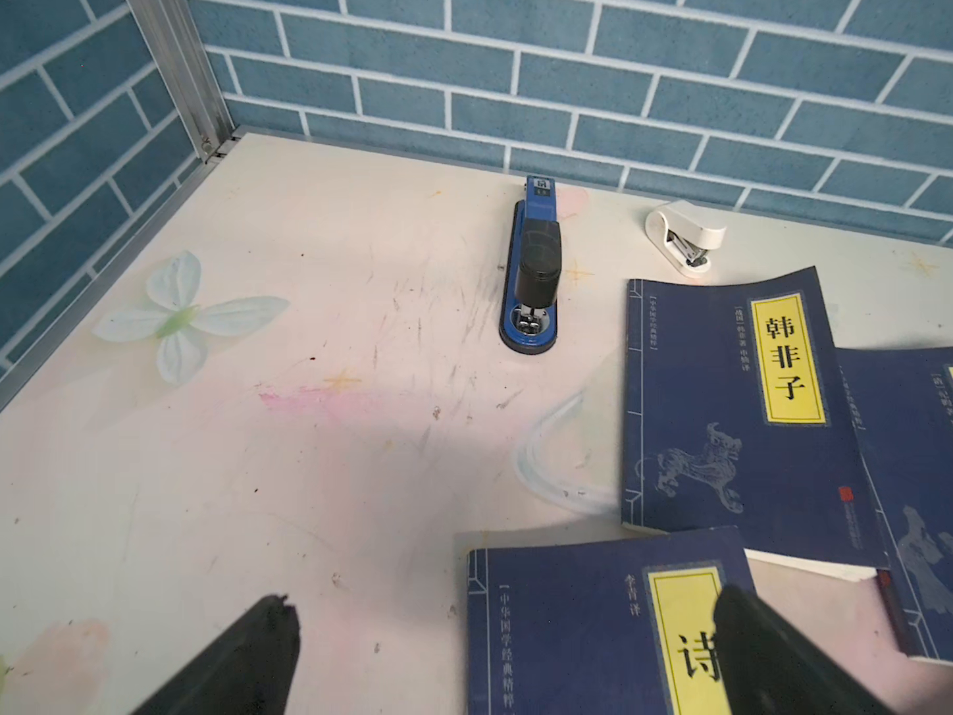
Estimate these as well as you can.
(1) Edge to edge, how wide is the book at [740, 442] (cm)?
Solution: Approx. 13.0 cm.
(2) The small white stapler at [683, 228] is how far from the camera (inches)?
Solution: Approx. 13.8 in.
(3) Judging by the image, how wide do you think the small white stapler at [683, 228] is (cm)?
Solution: Approx. 6.1 cm.
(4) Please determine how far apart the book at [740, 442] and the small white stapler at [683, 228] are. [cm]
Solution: Approx. 16.7 cm.
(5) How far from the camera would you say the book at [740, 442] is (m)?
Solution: Approx. 0.262 m.
